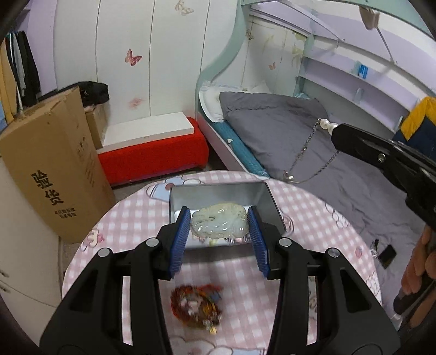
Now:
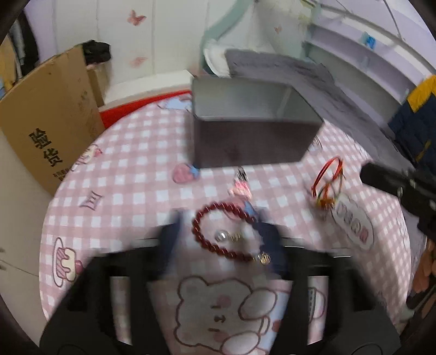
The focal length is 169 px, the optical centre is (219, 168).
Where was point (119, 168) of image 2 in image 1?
hidden
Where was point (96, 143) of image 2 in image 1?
[98, 228]
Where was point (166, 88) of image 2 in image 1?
[161, 133]
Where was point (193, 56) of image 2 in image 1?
[189, 97]
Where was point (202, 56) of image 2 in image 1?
[197, 98]
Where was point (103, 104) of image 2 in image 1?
[101, 147]
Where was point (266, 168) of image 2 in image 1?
[235, 261]
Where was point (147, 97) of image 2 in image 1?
[143, 143]
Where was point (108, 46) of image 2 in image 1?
[106, 86]
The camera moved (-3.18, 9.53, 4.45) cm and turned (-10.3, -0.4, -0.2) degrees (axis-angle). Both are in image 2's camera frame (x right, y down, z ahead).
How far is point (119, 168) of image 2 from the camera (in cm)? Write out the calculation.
Same point in image 1: hidden, so can't triangulate
Depth by eye ≈ 17.1 cm
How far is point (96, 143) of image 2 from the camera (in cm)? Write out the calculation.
Same point in image 1: (98, 228)
Lens distortion: too large to triangulate
Depth by eye ≈ 19.1 cm
